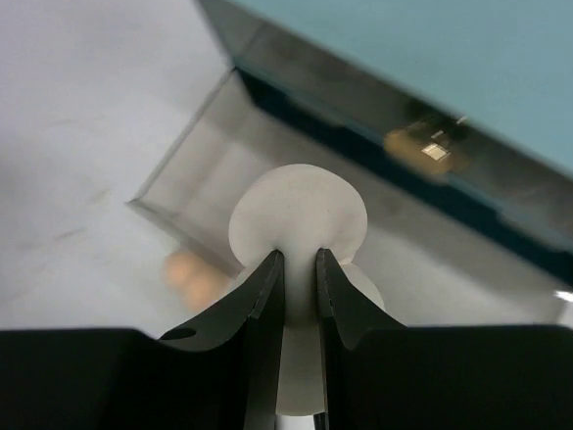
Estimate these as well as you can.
Operator: One person says the round cream puff located at (x=293, y=211) is left of the gold knob located at (x=420, y=141) in the camera view; another says right. Which word did the mistaken person use: right or left?
Robot: right
Operator: Along the image's horizontal, which way should someone push the gold knob located at (x=420, y=141) to move it toward the round cream puff located at (x=293, y=211), right or left?
Robot: left
Operator: After exchanging the positions of the gold knob located at (x=420, y=141) and the round cream puff located at (x=293, y=211), would the camera see the round cream puff located at (x=293, y=211) as the nearer of the two?
Robot: no
